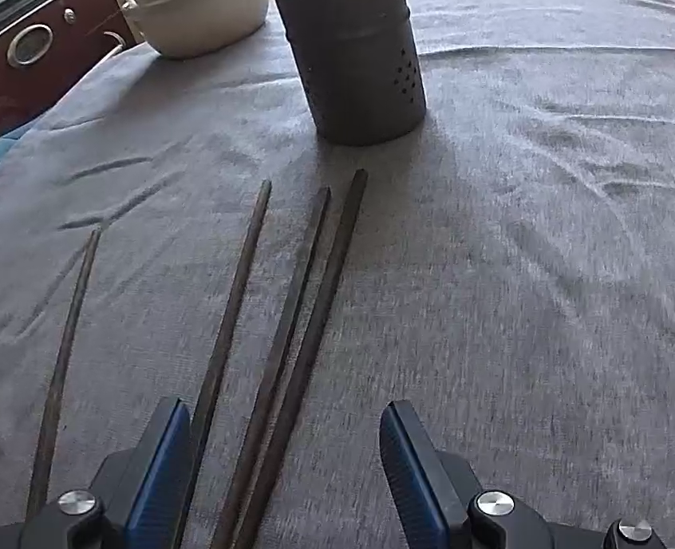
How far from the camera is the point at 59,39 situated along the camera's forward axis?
24.63 inches

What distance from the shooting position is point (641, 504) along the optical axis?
126 mm

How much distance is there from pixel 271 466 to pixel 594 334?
0.13 metres

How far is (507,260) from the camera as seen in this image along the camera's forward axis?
0.21 meters

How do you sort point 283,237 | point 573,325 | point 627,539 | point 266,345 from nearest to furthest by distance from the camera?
1. point 627,539
2. point 573,325
3. point 266,345
4. point 283,237

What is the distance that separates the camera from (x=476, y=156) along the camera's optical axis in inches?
10.41

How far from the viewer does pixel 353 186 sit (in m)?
0.26

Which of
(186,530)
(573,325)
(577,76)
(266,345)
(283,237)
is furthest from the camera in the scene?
(577,76)

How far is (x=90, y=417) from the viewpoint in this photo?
19.7 cm

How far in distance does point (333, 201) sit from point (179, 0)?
0.34 meters

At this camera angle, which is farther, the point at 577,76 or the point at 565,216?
the point at 577,76

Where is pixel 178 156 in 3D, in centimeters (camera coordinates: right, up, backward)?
(-11.5, 8.8, -34.0)

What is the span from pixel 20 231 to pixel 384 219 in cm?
28.8

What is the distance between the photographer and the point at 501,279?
203 mm

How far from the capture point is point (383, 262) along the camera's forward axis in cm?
22.4

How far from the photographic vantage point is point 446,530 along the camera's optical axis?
0.07m

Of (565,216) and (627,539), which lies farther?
(565,216)

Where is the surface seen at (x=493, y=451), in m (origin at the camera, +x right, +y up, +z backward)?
(0.055, -0.060, -0.155)

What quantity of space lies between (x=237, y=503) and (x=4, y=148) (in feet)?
1.72

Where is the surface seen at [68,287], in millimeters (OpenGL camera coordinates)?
(-162, -8, -265)

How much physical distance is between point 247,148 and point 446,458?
272 millimetres

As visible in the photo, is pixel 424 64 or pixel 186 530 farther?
pixel 424 64

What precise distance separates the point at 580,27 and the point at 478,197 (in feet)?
0.88
